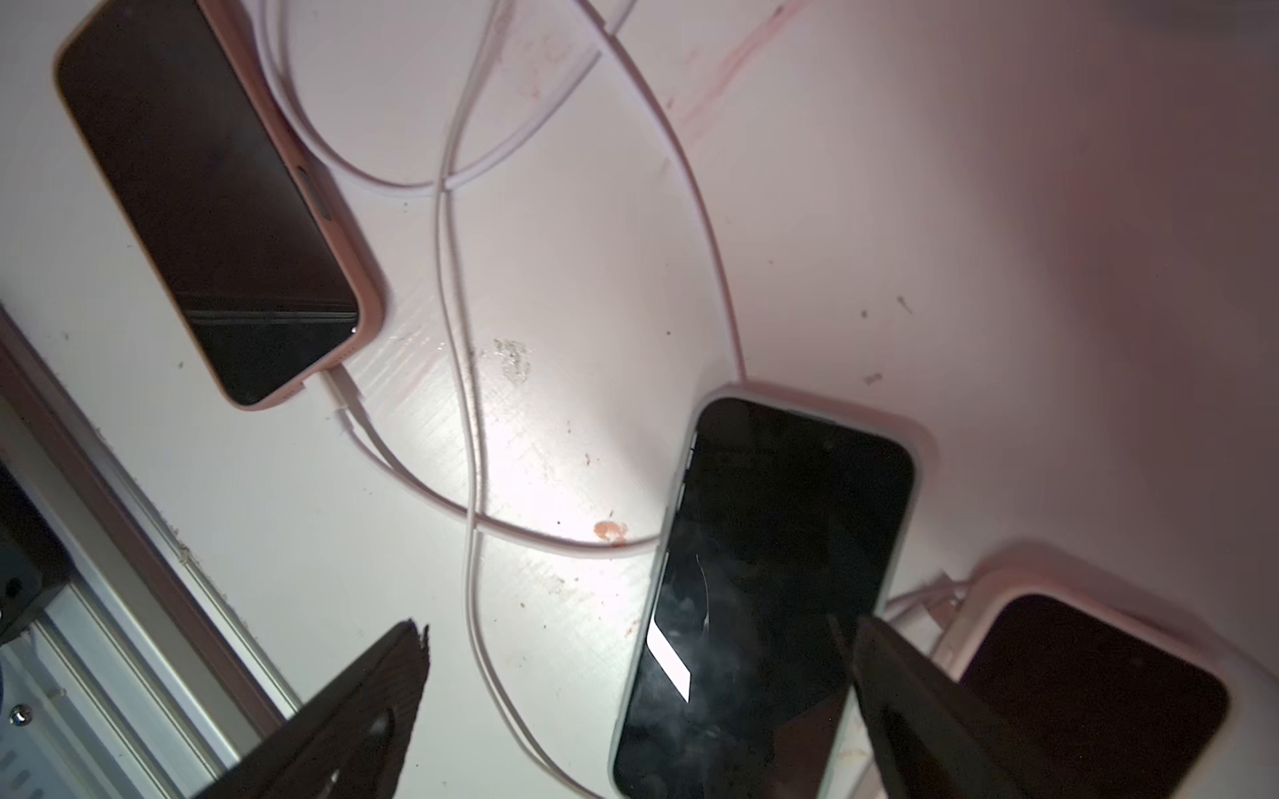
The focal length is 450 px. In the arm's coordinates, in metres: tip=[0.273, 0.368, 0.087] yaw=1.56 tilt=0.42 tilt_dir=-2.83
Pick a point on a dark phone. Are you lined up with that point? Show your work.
Dark phone: at (1121, 711)
Where the gripper would land: (659, 531)
Offset right in the picture ≈ 0.143 m
Offset up in the picture ≈ -0.042 m
Picture right, in the arm's axes = (cos(yaw), sin(yaw)) = (cos(1.56), sin(1.56)) = (0.011, 1.000)
Picture up, in the arm's axes = (-sin(yaw), cos(yaw)) = (-1.000, 0.011)
Move = offset right × picture right + offset up × picture up = 0.143 × (0.011, 1.000) + (-0.042) × (-1.000, 0.011) = (0.044, 0.143) m
Goal = tip + move = (0.273, 0.368) + (0.044, 0.143) = (0.317, 0.511) m
Distance to move = √(0.044² + 0.143²) = 0.150 m
Lined up (within 0.02 m)? 0.150 ≥ 0.02, so no
